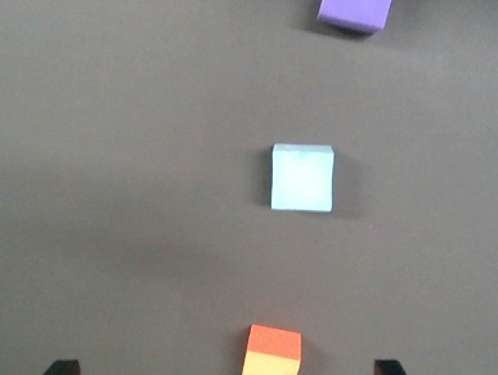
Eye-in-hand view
Question: What is the distance between the blue block at 300,177 and the surface at 81,203, measured point to point?
A. 26.5 centimetres
B. 14.9 centimetres
Answer: A

Question: How far is the surface at 404,224 from where the picture was taken?
A. 55.7 centimetres
B. 15.5 centimetres
C. 29.4 centimetres
D. 8.2 centimetres
Answer: A

Question: At what distance from the camera does the orange block at 269,366 appear?
A. 54.1 centimetres
B. 112.4 centimetres
Answer: A

Question: camera to the blue block at 300,177 distance pls
A. 49.6 centimetres
B. 27.7 centimetres
Answer: A

Question: depth from camera for the surface at 81,203
A. 10.7 centimetres
B. 33.3 centimetres
C. 58.6 centimetres
D. 18.9 centimetres
Answer: C

